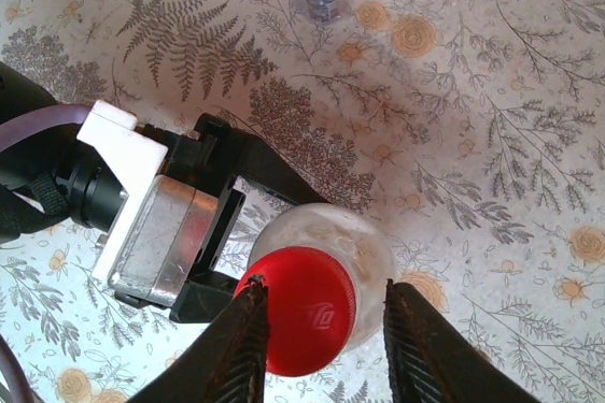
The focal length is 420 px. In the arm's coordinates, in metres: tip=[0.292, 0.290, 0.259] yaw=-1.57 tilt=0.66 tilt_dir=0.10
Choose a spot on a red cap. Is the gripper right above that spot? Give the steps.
Red cap: at (311, 296)
Spot straight below the gripper: (328, 304)
Error right in the picture ≈ -0.004 m
Error up in the picture ≈ 0.002 m
Picture right, in the arm's axes = (cos(yaw), sin(yaw)) = (cos(-1.57), sin(-1.57)) = (0.001, -1.000)
Picture up, in the arm's axes = (-sin(yaw), cos(yaw)) = (1.000, 0.001)
Move = error right · picture right + error up · picture up = -0.004 · (0.001, -1.000) + 0.002 · (1.000, 0.001) = (0.002, 0.004) m
Goal = tip + move = (0.292, 0.290) + (0.002, 0.004) = (0.294, 0.294) m
Length of the move = √(0.002² + 0.004²) = 0.004 m
Lined up (within 0.02 m)? 0.004 < 0.02, so yes
